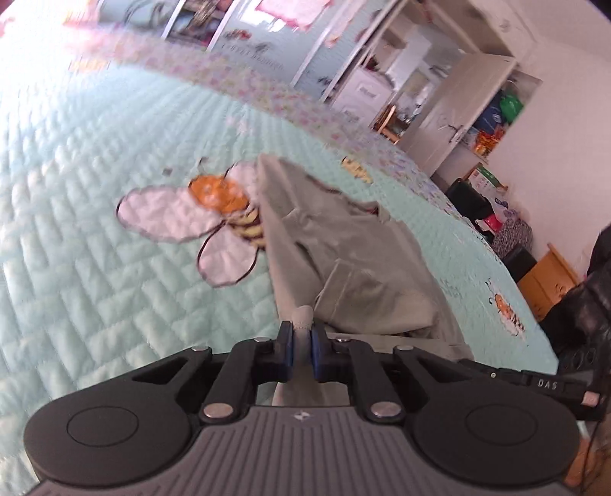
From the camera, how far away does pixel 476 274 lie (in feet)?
1.759

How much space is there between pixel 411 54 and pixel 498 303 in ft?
15.585

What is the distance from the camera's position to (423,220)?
563mm

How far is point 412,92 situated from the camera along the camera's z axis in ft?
14.443

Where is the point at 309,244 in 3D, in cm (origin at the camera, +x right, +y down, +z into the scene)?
(0.7, -1.2, 24.4)

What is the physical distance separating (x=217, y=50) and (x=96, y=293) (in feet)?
7.016

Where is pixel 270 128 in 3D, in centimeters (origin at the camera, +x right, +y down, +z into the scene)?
(-5.5, -23.6, 47.7)

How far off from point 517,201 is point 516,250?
92.3 centimetres

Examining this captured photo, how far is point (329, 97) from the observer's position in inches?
77.96

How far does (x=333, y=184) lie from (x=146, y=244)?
31.2cm

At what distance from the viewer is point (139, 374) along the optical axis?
0.243 feet

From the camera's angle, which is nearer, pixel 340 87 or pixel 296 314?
pixel 296 314

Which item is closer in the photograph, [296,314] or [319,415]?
[319,415]

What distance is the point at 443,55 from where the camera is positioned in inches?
122.70

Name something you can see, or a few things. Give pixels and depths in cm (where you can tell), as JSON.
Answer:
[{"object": "mint quilted bedspread", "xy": [96, 267], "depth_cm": 13.2}, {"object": "olive-grey garment", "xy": [344, 244], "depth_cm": 27.3}, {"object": "dark jacket", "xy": [588, 298]}]

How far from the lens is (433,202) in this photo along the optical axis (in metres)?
0.850

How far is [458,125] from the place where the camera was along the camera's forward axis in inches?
83.32

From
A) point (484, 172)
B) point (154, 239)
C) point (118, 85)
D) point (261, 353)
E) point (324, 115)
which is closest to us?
point (261, 353)
